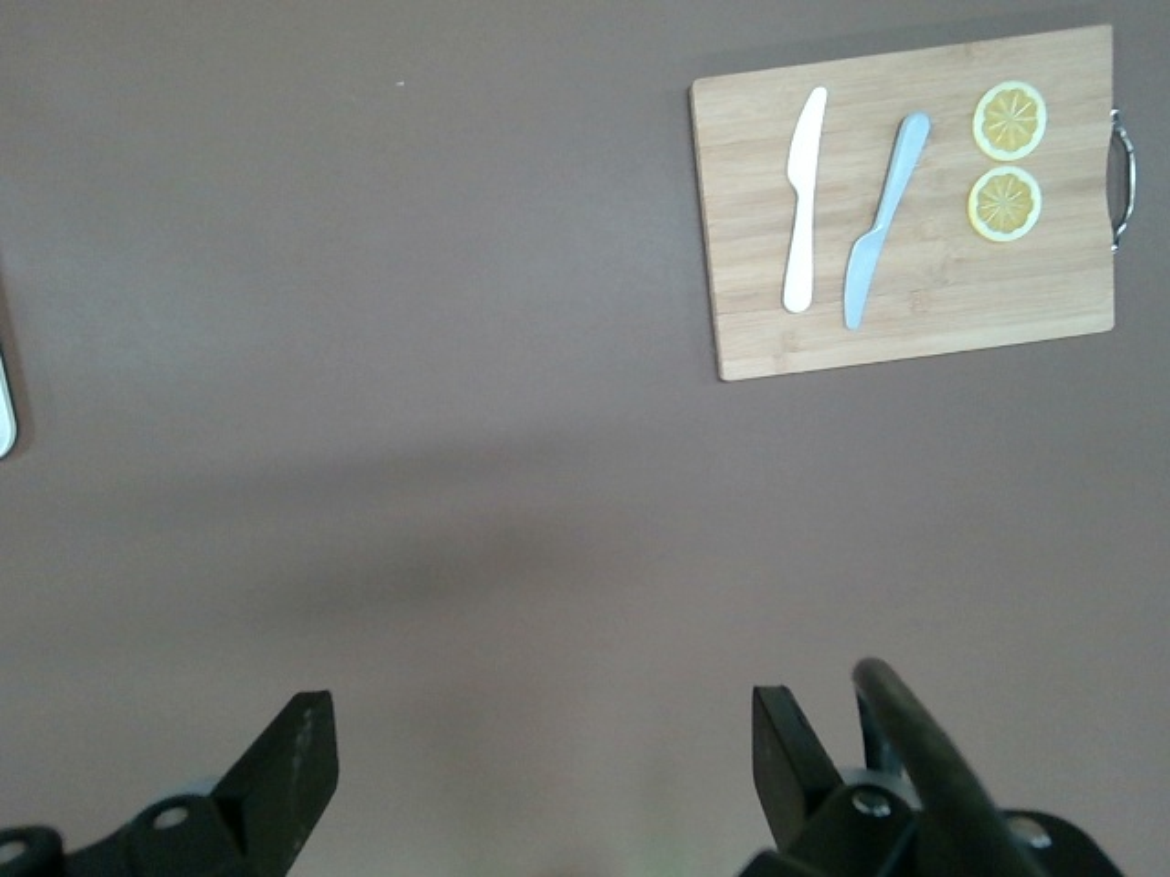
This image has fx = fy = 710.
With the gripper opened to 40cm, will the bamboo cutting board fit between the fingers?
Yes

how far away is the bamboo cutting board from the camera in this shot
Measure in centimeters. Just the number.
56

